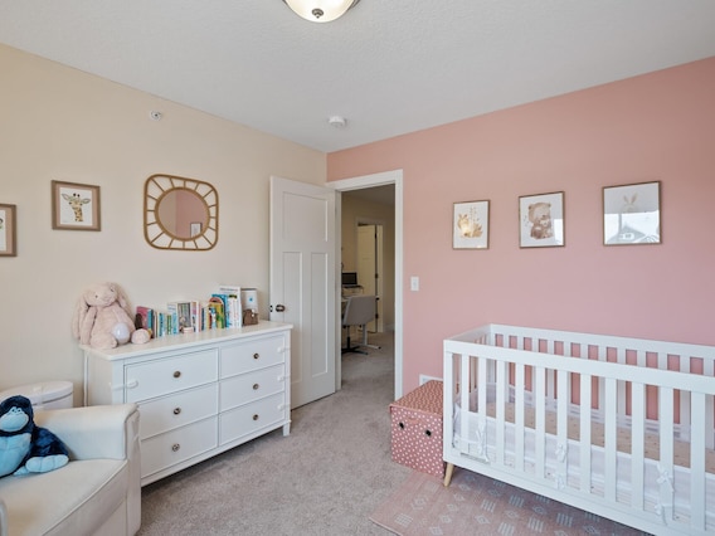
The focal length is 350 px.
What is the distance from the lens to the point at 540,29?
1623mm

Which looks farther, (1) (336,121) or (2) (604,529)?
(1) (336,121)

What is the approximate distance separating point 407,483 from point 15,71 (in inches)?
120

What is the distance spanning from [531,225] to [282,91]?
1892 millimetres

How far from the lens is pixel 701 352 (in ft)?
5.87

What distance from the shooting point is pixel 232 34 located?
5.66 ft

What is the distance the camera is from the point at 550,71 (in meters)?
1.97

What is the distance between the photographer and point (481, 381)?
1798 mm

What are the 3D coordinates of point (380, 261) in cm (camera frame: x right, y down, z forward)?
(45, -13, 653)

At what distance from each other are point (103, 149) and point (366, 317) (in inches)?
146

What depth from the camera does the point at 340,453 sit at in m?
2.36

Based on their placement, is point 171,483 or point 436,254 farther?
point 436,254

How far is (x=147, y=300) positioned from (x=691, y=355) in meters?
3.23

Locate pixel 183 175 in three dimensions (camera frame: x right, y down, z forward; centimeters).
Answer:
(-123, -65, 254)

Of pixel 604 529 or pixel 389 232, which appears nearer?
pixel 604 529

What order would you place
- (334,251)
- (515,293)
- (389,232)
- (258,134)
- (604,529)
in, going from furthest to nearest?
(389,232)
(334,251)
(258,134)
(515,293)
(604,529)

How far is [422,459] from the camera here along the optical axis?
2.12m

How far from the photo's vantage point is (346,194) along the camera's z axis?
18.2 feet

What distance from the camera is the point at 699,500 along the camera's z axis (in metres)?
1.29

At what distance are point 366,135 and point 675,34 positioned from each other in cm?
203

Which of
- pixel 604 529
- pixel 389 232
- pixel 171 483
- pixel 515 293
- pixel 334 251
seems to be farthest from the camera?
pixel 389 232

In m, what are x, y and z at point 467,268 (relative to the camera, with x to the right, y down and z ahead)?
(0.86, 0.01, 2.68)

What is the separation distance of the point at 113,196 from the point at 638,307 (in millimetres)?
3243
